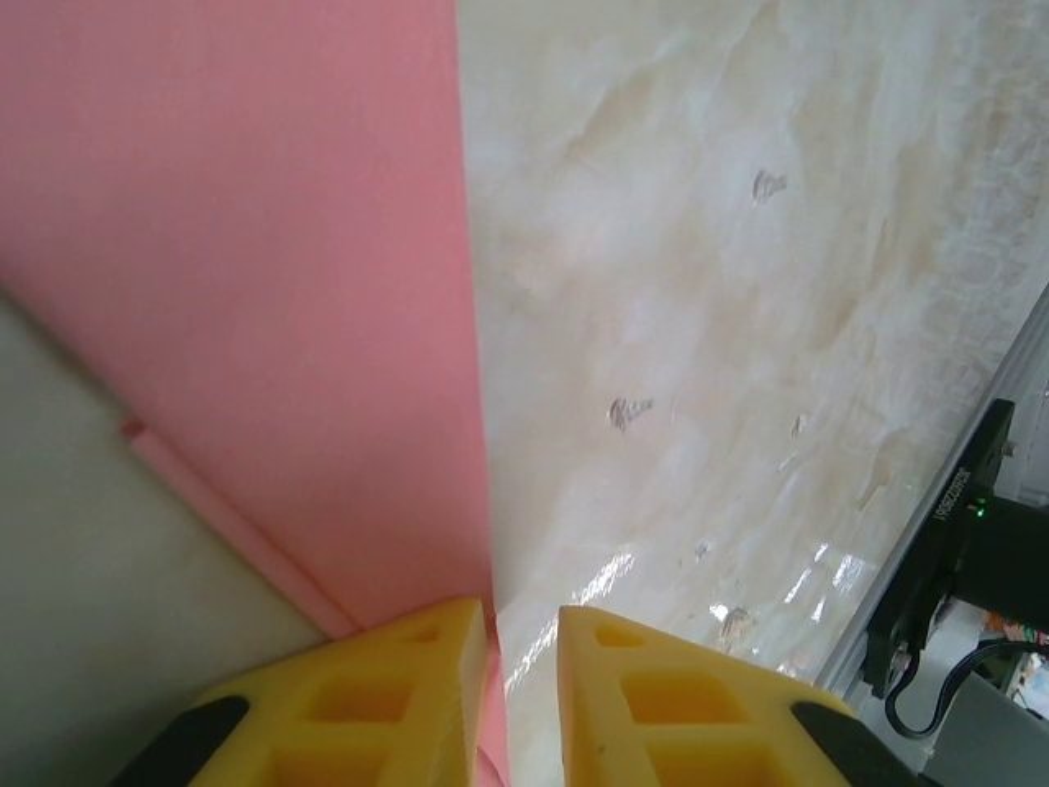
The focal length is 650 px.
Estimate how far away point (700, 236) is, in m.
0.111
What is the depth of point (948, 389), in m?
0.292
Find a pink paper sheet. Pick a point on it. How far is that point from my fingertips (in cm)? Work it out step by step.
Where the fingertips would meet: pixel (519, 634), depth ≈ 9.4 cm
Pink paper sheet: pixel (235, 204), depth ≈ 5.6 cm
Ahead = object depth - fingertip depth = 5.6 - 9.4 = -3.8 cm
Right of the fingertips ≈ -2.5 cm
Down from the fingertips ≈ -5.1 cm
Total distance = √(ahead² + right² + down²) = √((-3.8)² + (-2.5)² + (-5.1)²) = 6.8 cm
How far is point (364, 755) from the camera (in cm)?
5.8
